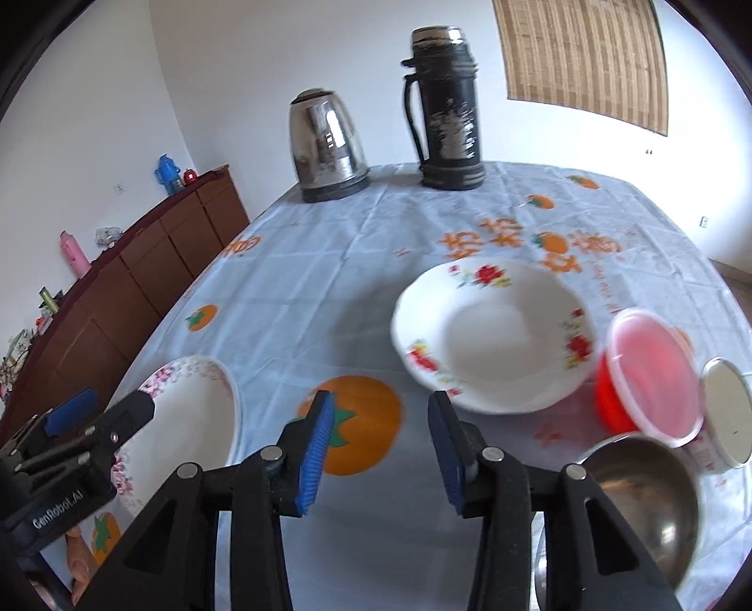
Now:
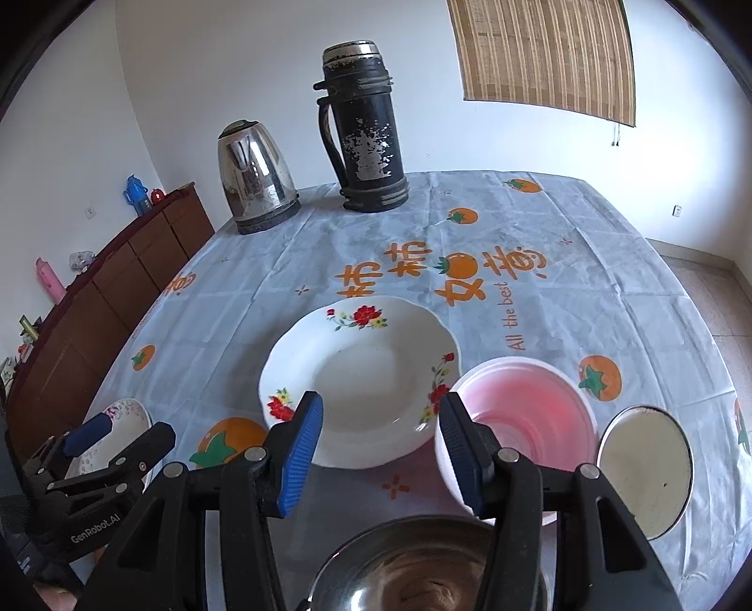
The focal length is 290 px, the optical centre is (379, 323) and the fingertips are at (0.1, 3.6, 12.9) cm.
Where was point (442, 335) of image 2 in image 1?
[565, 295]
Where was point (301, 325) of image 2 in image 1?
[425, 279]
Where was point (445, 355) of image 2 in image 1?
[574, 311]
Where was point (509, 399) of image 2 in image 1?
[632, 349]
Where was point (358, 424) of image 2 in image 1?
[501, 375]
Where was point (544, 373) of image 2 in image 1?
[658, 326]
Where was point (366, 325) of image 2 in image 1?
[489, 283]
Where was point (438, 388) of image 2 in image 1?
[575, 339]
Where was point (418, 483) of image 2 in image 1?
[566, 430]
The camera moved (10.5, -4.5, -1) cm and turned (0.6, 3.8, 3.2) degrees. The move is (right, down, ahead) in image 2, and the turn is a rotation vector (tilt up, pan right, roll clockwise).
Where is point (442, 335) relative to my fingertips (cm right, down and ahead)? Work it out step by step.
Same point in image 1: (565, 295)
Lens distortion: too large to triangulate
Depth by eye ≈ 25.1 cm
Right of the camera ≈ 5.6 cm
Down from the camera ≈ 1.1 cm
From the fingertips = (right, down, depth) − fingertips = (5.6, 1.1, 25.1) − (0.1, 3.6, 12.9) = (5.5, -2.5, 12.2) cm
Between the fingers? no
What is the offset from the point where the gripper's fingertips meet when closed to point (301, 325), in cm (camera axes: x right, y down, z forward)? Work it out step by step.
Same point in image 1: (425, 279)
Lens distortion: small
With the camera's turn undone = (425, 279) rotated by (-0.6, -3.8, -3.2) degrees = (403, 280)
Parallax in x = 403 − 301 = 102 px
Pixels from centre = 403 − 379 = 24 px
Depth = (focal length × move right − pixels from centre × move ahead) ÷ parallax = (290 × 10.5 − 24 × (-1)) ÷ 102 = (3045 − (-24)) ÷ 102 = 3069 ÷ 102 = 30.1 cm
Right of the camera ≈ -8.3 cm
Down from the camera ≈ 0.2 cm
From the fingertips = (right, down, depth) − fingertips = (-8.3, 0.2, 30.1) − (0.1, 3.6, 12.9) = (-8.4, -3.4, 17.2) cm
Between the fingers? no
